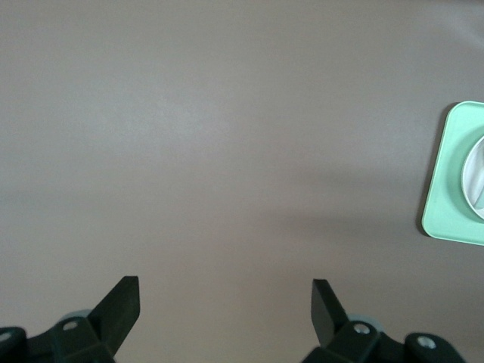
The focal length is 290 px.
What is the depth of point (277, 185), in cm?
58.0
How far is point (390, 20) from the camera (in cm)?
53.6
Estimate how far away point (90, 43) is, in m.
0.558
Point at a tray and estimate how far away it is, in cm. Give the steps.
Pixel: (449, 219)
Edge pixels: (452, 108), (452, 240)
Size in the image = 240 - 108 = 132 px
Physical size ≈ 25.6 cm
Distance = focal length · physical size / size in the image = 290 · 25.6 / 132 = 56.2 cm
